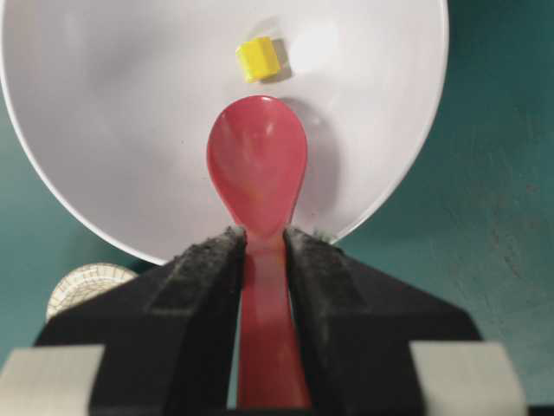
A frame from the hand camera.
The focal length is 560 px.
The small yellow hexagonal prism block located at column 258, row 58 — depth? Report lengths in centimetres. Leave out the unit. 22.1
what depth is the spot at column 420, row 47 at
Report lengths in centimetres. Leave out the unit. 18.5
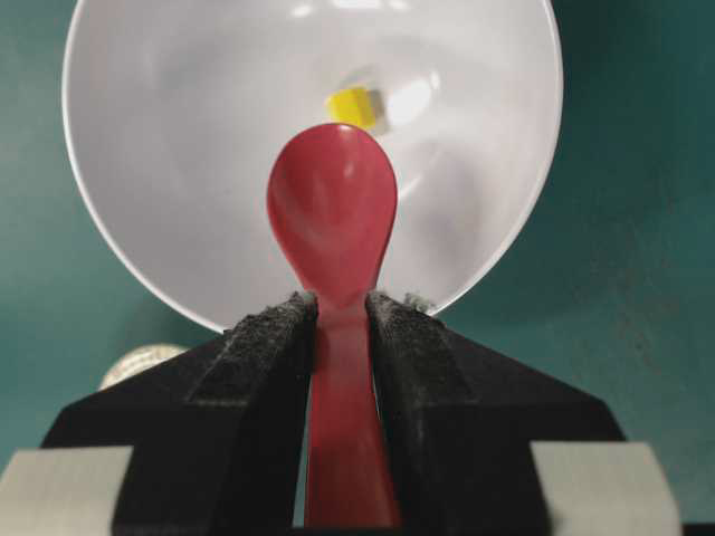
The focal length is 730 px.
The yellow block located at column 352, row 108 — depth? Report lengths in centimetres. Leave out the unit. 25.1
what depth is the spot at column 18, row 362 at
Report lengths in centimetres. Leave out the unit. 31.2
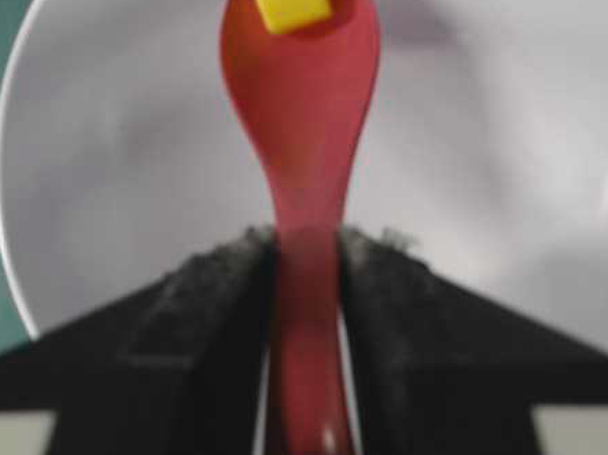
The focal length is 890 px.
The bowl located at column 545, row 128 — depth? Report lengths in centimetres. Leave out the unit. 21.9
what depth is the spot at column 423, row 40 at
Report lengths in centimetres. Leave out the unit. 23.2
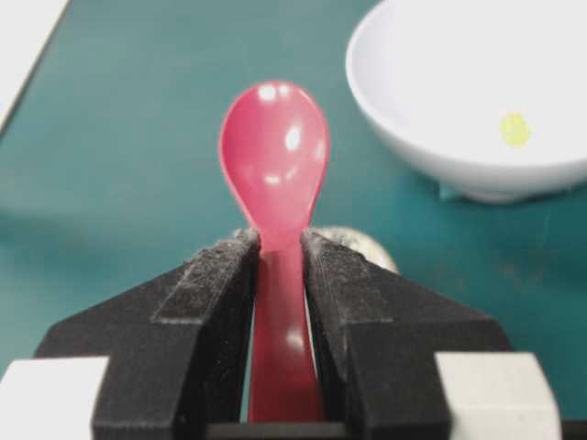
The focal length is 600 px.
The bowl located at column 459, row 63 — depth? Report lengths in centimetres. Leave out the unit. 34.7
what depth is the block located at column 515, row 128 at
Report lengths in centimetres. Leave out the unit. 32.1
